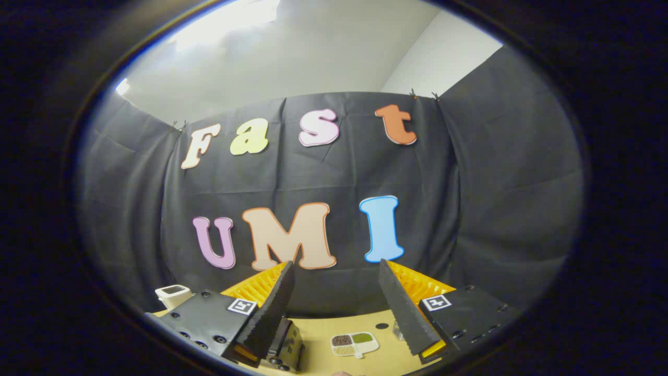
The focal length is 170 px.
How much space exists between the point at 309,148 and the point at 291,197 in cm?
26.2

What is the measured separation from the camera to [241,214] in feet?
2.134

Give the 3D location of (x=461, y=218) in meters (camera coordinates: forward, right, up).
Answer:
(0.665, 0.593, -0.131)

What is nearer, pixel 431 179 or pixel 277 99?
pixel 431 179

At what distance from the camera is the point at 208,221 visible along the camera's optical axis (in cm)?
63.7

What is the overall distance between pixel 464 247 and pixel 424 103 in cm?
91.6

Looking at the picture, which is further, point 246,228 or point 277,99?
point 277,99

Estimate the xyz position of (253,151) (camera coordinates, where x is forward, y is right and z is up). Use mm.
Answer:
(729, -411, 238)

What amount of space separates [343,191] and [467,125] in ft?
2.372

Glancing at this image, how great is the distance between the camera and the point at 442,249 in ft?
2.160

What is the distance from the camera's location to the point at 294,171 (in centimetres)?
70.7

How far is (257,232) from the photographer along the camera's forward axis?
63.0 centimetres

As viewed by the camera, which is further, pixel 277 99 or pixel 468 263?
pixel 277 99

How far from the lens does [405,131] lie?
753mm

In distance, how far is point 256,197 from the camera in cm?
67.2

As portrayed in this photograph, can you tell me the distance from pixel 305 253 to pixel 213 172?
65.0cm

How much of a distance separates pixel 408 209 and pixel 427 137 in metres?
0.430

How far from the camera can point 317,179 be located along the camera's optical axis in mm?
698

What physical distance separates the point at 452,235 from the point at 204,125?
165.1cm

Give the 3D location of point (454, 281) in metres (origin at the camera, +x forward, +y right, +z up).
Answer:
(0.613, 0.595, -0.510)

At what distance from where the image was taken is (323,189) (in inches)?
27.00
